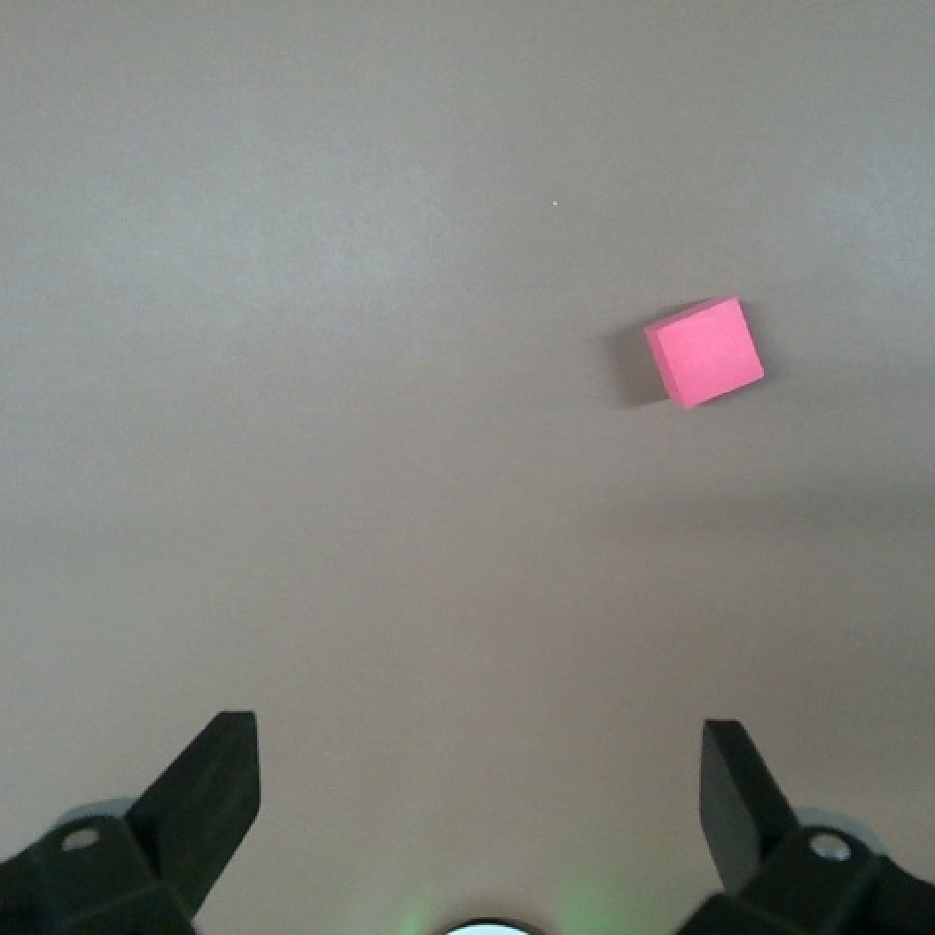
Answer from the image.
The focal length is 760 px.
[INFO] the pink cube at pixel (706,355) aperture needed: 6.3 centimeters
